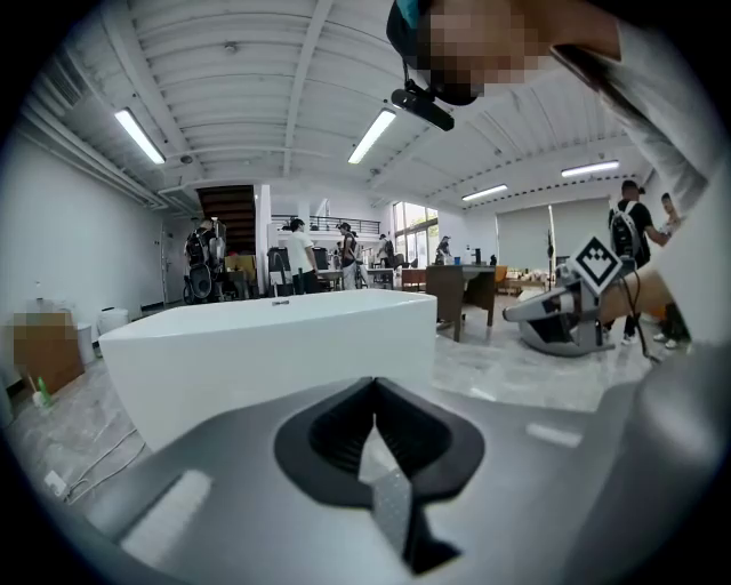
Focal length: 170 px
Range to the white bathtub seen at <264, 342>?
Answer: roughly 44.9 cm
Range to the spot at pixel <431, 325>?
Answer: roughly 78.3 cm
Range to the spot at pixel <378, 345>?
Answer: roughly 64.1 cm
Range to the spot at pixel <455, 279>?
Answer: roughly 151.2 cm
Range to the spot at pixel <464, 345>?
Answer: roughly 142.4 cm
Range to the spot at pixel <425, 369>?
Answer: roughly 79.1 cm
